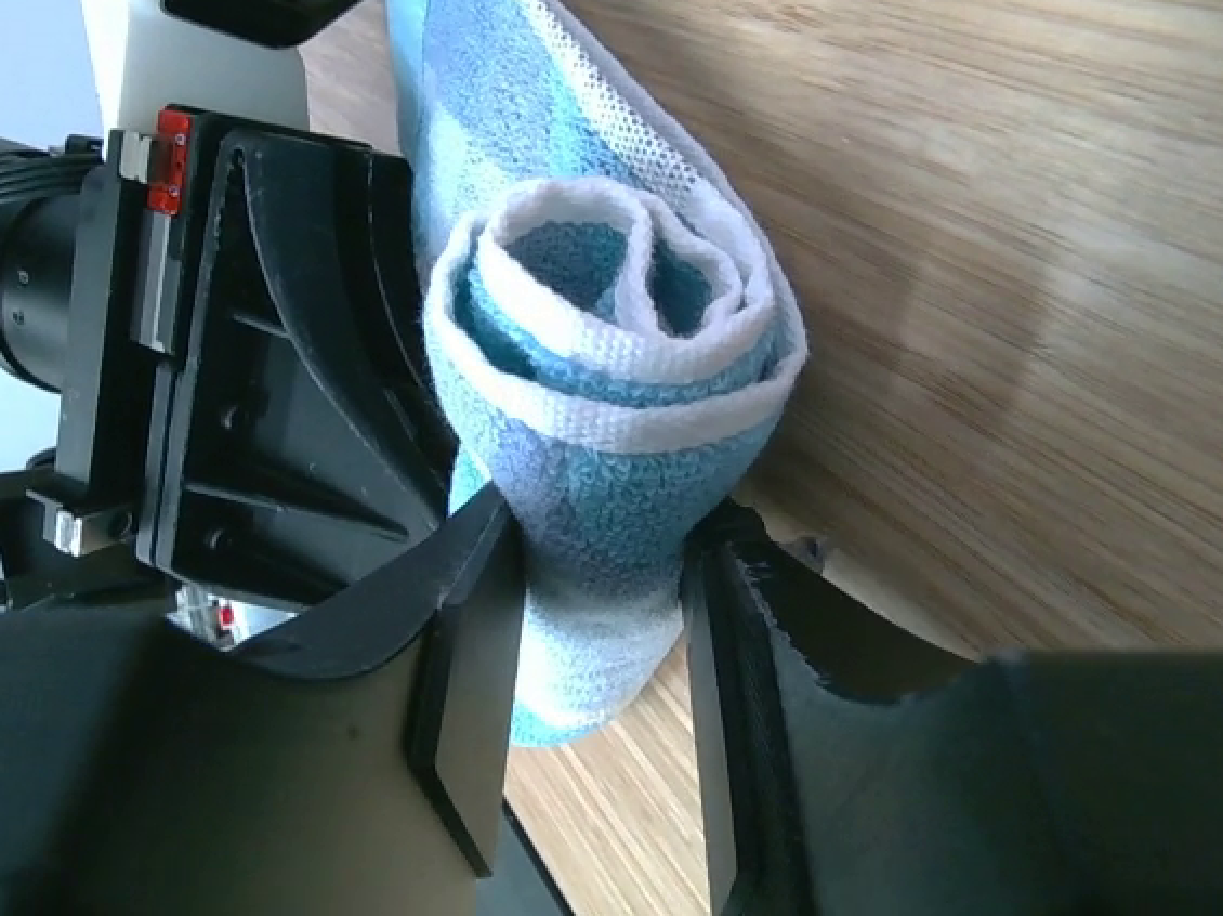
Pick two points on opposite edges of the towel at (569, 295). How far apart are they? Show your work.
Physical span ~ 5.0 cm
Edges: (424, 319), (778, 262)
Span in pixels = sqrt((778 - 424)**2 + (319 - 262)**2) = 359 px
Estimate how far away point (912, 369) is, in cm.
11.4
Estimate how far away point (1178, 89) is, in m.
0.08
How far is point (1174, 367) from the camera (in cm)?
8.7
